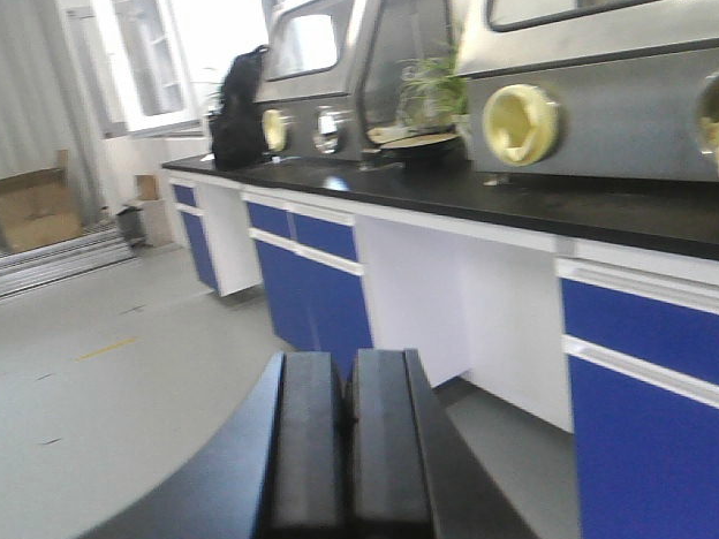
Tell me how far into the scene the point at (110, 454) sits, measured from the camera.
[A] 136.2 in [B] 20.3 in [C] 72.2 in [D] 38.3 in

C

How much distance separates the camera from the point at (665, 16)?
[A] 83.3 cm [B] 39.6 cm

A

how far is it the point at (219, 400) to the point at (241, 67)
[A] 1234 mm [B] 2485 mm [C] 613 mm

A

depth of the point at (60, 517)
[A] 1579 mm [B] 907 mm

A

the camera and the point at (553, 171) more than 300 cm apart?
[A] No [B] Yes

A

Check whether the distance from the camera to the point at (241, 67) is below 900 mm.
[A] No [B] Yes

A

